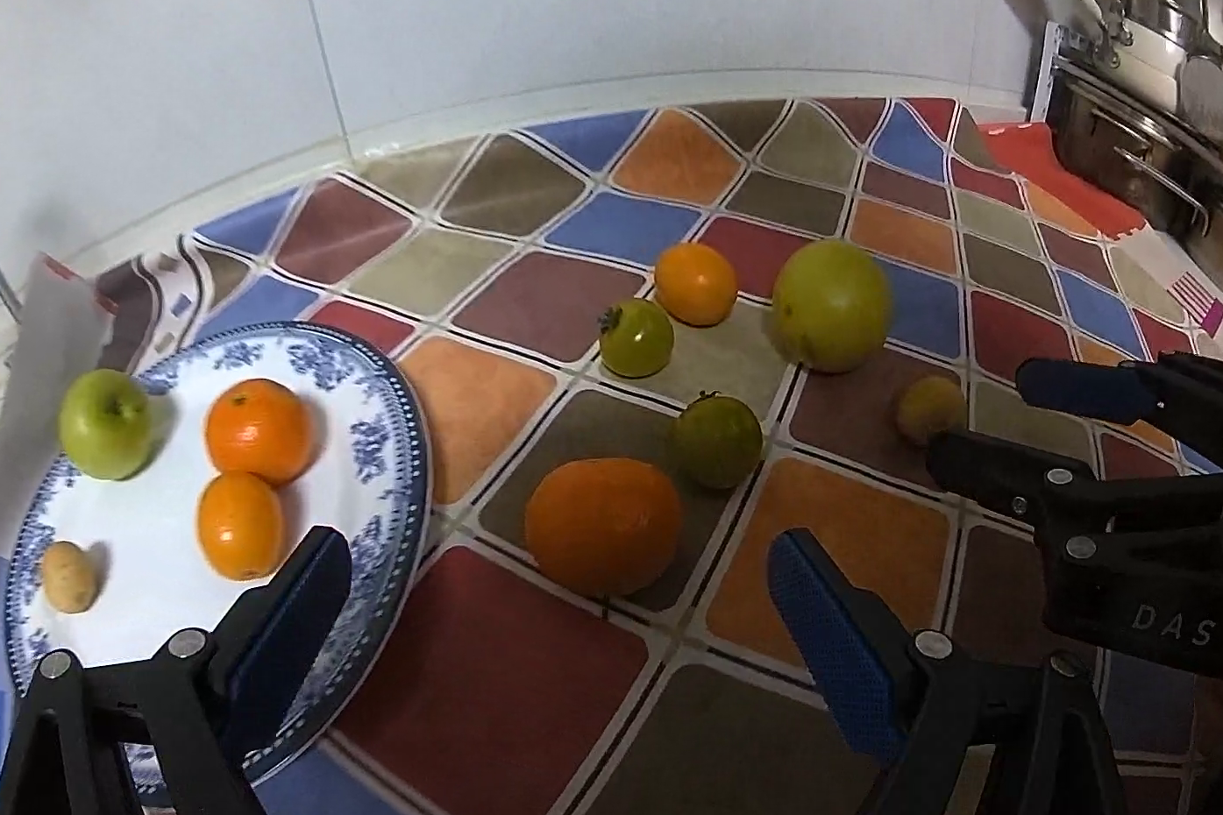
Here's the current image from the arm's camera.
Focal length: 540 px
distance from camera to the big yellow-green round fruit? Use a full sentence.
Answer: The big yellow-green round fruit lies at roughly 17.1 cm from the camera.
distance from the big yellow-green round fruit at (829, 305) to the blue-patterned plate at (389, 419)? Use a full sentence.
Answer: Going straight from the big yellow-green round fruit to the blue-patterned plate covers 16.1 cm.
the green tomato how wide
Use a full sentence.
Answer: A grasp on the green tomato requires a jaw opening of about 2.9 cm.
which is nearer, the green apple or the desk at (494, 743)
Use a full sentence.
Answer: In the comparison between the green apple and the desk, the closer to the camera is the desk.
